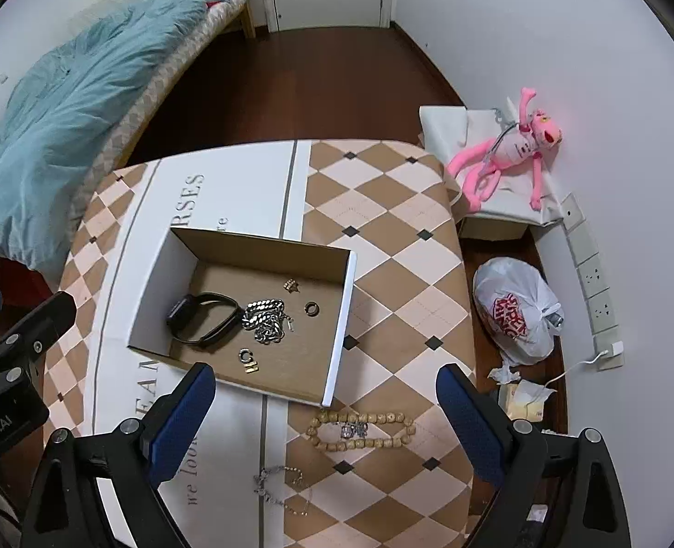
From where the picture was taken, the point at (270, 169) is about 350 mm away.
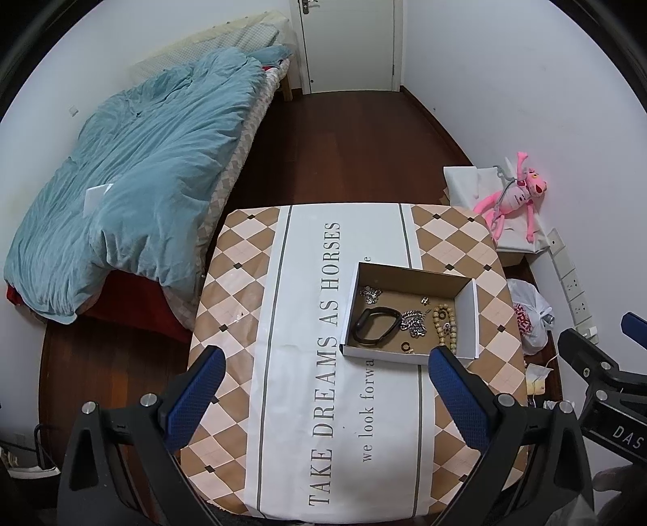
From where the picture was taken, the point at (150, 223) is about 363 mm away.
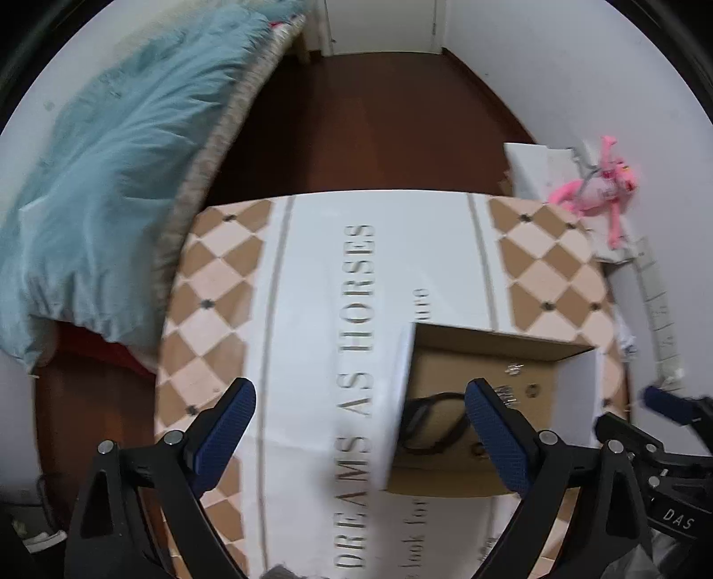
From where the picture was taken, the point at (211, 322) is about 269 mm away.
